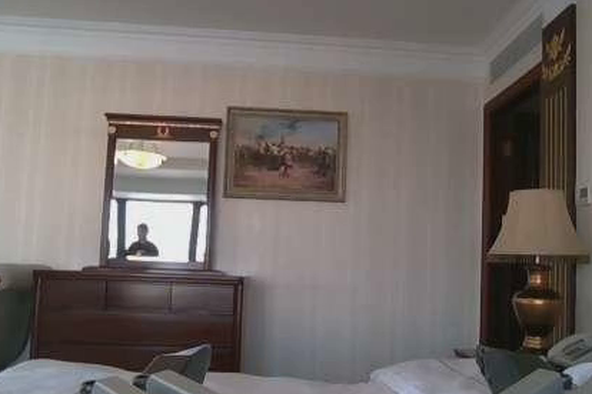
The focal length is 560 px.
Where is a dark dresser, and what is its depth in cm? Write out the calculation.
Location: (100, 316)
Edges: (35, 316), (241, 323)
Span in the image = √((241 − 35)² + (323 − 316)²) = 206 px
Physical span ≈ 112.3 cm
Distance = focal length × physical span ÷ span in the image = 560 × 112.3 ÷ 206 = 305.3 cm
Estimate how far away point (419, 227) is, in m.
3.740
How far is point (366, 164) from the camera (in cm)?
375.0
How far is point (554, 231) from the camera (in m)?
2.334
